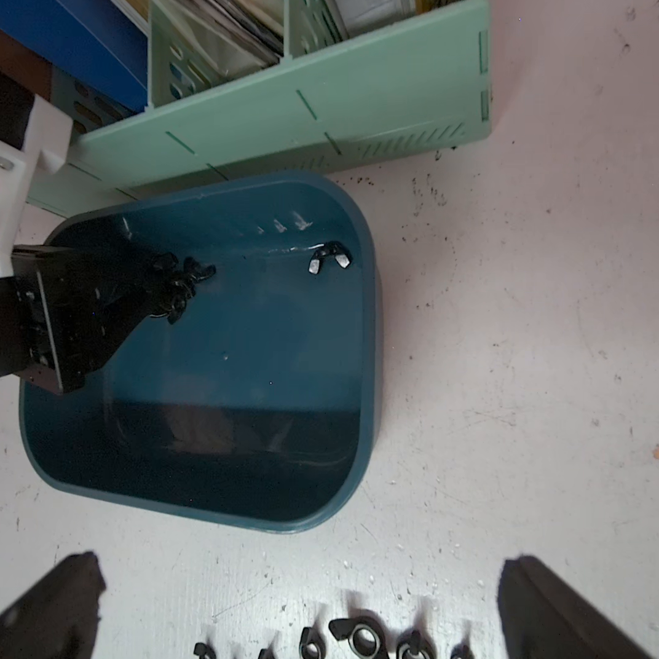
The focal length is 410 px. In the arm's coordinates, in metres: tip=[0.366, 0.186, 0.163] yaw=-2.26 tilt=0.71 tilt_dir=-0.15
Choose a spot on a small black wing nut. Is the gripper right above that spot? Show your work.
Small black wing nut: pixel (191, 276)
Where the gripper would land: (419, 477)
Error right in the picture ≈ -0.160 m
Error up in the picture ≈ 0.123 m
Picture right, in the arm's axes = (cos(yaw), sin(yaw)) = (cos(-2.26), sin(-2.26)) = (-0.636, -0.772)
Picture up, in the arm's axes = (-sin(yaw), cos(yaw)) = (0.772, -0.636)
Move = error right × picture right + error up × picture up = -0.160 × (-0.636, -0.772) + 0.123 × (0.772, -0.636) = (0.197, 0.045) m
Target = tip + move = (0.366, 0.186) + (0.197, 0.045) = (0.563, 0.231) m
Distance to move = √(0.197² + 0.045²) = 0.202 m
Lined up (within 0.02 m)? 0.202 ≥ 0.02, so no
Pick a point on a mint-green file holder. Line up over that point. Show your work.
Mint-green file holder: pixel (282, 117)
Where the gripper would land: (419, 477)
Error right in the picture ≈ -0.057 m
Error up in the picture ≈ 0.179 m
Picture right, in the arm's axes = (cos(yaw), sin(yaw)) = (cos(-2.26), sin(-2.26)) = (-0.636, -0.772)
Picture up, in the arm's axes = (-sin(yaw), cos(yaw)) = (0.772, -0.636)
Move = error right × picture right + error up × picture up = -0.057 × (-0.636, -0.772) + 0.179 × (0.772, -0.636) = (0.174, -0.070) m
Target = tip + move = (0.366, 0.186) + (0.174, -0.070) = (0.540, 0.116) m
Distance to move = √(0.174² + (-0.070)²) = 0.188 m
Lined up to begin with (within 0.02 m)? 0.188 ≥ 0.02, so no
